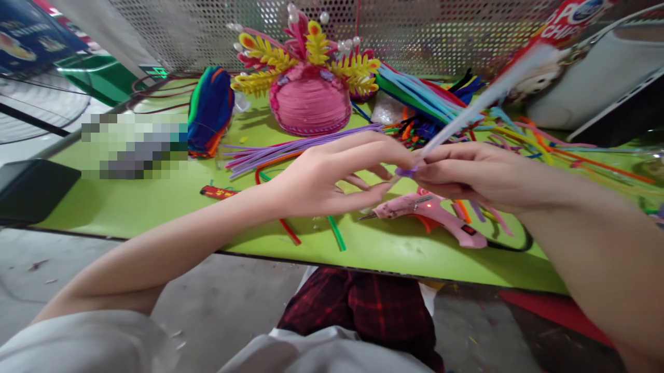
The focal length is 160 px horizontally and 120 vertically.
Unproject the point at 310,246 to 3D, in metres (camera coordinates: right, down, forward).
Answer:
(-0.032, 0.099, 0.207)

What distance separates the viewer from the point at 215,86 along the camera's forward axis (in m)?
0.35

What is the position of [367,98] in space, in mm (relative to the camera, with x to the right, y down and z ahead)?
(79, -289, 398)

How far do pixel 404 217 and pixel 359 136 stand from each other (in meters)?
0.17

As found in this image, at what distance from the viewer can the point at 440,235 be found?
0.21 meters

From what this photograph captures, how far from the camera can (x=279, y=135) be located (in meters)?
0.34

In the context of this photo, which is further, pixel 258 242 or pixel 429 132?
pixel 429 132

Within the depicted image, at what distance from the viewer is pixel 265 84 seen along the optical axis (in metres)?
0.31

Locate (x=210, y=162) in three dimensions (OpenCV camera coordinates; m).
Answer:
(-0.237, -0.063, 0.308)

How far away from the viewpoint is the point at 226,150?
1.060ft

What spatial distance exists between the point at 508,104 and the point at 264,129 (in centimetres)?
52.9

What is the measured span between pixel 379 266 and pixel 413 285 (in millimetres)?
207

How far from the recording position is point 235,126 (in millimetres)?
367

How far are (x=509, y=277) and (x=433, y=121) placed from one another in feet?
1.01

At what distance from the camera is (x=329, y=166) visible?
0.11 m

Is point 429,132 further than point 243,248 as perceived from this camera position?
Yes

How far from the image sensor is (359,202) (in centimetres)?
13.2

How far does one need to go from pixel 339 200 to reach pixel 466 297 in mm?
1217

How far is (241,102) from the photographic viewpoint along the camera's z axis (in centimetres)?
40.4

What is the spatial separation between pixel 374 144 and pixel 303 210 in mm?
85
